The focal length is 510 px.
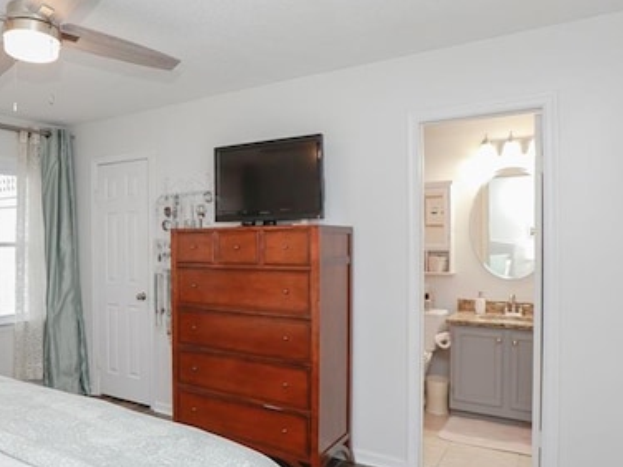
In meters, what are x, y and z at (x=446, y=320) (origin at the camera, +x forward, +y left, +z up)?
(4.40, -1.07, -0.72)

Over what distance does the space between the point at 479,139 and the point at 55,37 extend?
369 cm

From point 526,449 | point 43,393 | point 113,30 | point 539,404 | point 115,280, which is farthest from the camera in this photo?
point 115,280

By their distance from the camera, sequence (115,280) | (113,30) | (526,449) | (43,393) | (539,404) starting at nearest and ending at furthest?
1. (43,393)
2. (113,30)
3. (539,404)
4. (526,449)
5. (115,280)

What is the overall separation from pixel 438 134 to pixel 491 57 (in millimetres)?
1653

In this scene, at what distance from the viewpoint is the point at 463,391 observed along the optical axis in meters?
4.26

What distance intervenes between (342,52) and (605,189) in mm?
1562

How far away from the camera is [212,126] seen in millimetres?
3832

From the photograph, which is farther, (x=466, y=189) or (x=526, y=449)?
(x=466, y=189)

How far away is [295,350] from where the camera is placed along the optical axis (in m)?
2.89

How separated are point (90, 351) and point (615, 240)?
402cm

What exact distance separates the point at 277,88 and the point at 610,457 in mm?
2868

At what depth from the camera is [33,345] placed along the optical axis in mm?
4065

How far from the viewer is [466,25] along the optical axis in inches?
111

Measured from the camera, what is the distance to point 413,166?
3200mm

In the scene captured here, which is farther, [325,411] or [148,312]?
[148,312]

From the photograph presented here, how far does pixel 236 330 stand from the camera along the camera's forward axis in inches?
121

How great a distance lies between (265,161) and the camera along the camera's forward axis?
3.34 m

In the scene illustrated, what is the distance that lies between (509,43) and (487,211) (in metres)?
1.81

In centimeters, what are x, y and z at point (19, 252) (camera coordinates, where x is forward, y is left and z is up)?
(403, 254, -16)

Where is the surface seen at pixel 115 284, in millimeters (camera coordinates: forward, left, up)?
(4312, 1770, -454)

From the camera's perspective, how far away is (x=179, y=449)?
159cm

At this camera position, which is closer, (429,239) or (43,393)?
(43,393)
